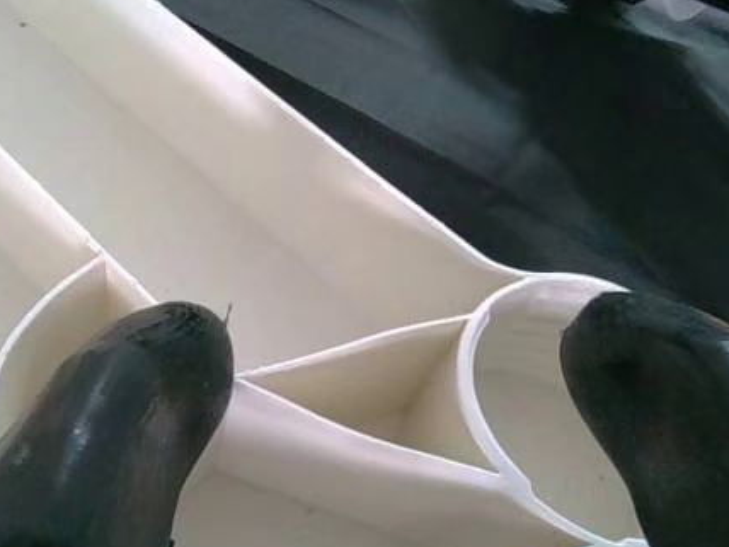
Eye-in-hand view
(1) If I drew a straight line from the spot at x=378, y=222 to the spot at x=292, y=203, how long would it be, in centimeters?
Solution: 2.5 centimeters.
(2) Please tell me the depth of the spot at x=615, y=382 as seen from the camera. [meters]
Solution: 0.088 meters.
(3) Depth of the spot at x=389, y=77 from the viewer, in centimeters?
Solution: 22.5 centimeters.
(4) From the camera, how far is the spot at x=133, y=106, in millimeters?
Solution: 183 millimeters.
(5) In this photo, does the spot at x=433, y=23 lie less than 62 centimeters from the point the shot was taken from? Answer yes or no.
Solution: Yes.
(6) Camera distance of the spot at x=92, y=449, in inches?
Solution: 2.4 inches.
